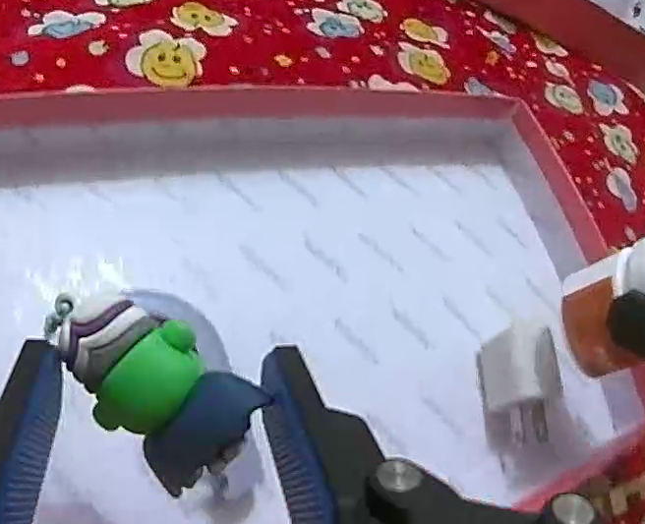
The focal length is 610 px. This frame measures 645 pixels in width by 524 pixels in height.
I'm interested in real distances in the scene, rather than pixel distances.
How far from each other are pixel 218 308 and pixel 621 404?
0.196m

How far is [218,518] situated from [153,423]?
3.13 inches

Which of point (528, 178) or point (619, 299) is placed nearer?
point (619, 299)

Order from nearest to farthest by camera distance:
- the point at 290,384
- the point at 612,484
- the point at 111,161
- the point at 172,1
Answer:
the point at 290,384, the point at 111,161, the point at 612,484, the point at 172,1

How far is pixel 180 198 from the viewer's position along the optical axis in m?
0.226

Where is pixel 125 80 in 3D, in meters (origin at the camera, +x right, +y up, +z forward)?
(-0.086, 0.081, 0.248)

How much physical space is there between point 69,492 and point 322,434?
105 millimetres

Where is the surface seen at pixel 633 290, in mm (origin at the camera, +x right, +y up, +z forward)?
(104, -11, 181)

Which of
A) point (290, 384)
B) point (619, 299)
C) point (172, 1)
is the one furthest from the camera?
point (172, 1)

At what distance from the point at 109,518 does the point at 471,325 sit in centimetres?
16.2

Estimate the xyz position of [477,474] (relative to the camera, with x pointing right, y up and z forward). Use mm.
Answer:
(64, -81, 220)

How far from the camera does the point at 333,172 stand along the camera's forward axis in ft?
0.865

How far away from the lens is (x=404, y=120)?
0.275m

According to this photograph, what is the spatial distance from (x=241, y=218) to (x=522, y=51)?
30.5 centimetres

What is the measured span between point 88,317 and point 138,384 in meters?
0.017

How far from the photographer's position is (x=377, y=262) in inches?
9.76

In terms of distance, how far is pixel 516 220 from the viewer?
29.9 centimetres

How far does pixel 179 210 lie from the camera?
222 mm

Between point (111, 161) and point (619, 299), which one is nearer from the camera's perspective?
point (619, 299)

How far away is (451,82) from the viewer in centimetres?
34.3

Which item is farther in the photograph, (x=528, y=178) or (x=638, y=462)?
(x=528, y=178)

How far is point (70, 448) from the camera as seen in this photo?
165 mm

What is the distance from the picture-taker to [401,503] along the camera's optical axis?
79 millimetres
